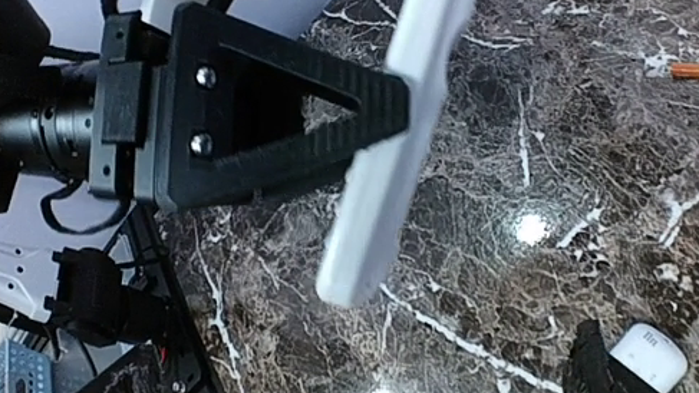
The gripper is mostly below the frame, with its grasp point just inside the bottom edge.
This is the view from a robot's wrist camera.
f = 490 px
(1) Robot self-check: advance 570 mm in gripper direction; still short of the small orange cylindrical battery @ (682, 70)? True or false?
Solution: false
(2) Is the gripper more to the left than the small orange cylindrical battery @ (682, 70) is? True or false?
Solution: true
